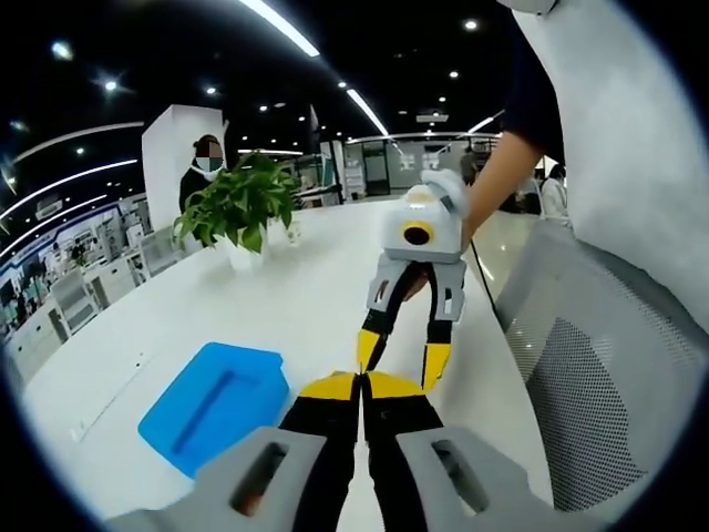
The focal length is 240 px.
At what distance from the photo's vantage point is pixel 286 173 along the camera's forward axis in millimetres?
632

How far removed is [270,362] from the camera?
23.1cm

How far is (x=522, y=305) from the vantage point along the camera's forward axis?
11.34 inches

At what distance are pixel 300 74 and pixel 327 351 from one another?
3.911m

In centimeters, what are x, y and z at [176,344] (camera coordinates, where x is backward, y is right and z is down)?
(-32.4, -34.5, 14.6)

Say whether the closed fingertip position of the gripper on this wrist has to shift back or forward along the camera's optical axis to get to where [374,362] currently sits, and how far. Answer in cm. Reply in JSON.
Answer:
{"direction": "forward", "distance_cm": 9.0}

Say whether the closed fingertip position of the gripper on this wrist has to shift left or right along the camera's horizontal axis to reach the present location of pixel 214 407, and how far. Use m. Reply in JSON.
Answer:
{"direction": "left", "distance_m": 0.180}

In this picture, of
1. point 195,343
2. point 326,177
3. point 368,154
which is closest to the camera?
point 195,343

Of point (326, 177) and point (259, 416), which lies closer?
point (259, 416)

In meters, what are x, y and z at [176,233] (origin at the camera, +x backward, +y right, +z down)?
(-0.510, -0.518, -0.095)

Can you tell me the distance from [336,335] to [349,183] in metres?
5.421

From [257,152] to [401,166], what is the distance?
17.084 feet

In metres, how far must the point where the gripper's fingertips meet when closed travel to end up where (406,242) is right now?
0.128

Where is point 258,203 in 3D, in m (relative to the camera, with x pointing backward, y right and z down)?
(-0.556, -0.263, -0.166)

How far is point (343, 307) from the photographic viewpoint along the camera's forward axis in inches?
16.03

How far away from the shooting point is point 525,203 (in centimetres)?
407.7

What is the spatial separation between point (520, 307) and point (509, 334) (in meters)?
0.045

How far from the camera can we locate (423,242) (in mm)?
200

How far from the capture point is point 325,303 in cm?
43.1

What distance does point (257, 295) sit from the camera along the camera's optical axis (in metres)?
0.488

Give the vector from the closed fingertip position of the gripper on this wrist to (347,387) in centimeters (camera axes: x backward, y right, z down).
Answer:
(2.2, -0.9, -0.5)

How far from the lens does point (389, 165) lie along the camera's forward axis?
5170 millimetres

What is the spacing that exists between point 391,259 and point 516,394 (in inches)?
8.18

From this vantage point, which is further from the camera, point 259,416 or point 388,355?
point 388,355

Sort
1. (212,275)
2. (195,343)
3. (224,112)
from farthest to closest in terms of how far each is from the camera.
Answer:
(224,112) > (212,275) > (195,343)

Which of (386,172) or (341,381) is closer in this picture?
(341,381)

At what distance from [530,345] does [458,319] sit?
16.8 cm
